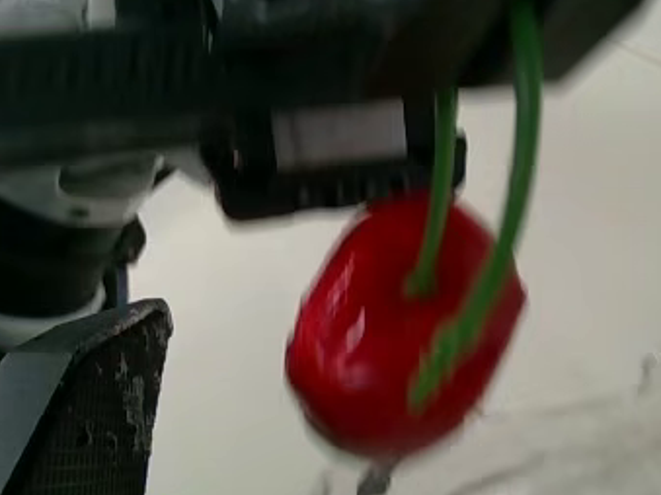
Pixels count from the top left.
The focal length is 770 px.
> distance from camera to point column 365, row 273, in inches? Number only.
3.7
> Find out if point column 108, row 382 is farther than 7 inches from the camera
No.
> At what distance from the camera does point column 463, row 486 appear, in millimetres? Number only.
301
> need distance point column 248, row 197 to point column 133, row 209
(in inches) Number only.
5.6
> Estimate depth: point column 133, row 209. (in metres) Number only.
0.241
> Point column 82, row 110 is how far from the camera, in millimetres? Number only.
95
